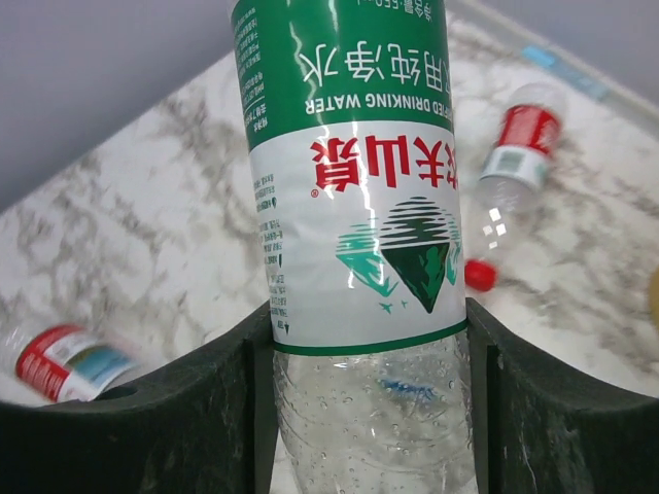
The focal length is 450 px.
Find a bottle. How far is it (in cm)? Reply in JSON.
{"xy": [340, 61], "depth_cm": 10.2}
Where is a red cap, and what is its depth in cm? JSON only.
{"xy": [479, 270], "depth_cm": 40.1}
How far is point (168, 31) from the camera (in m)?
0.56
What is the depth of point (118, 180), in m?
0.53
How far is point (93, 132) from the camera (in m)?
0.57
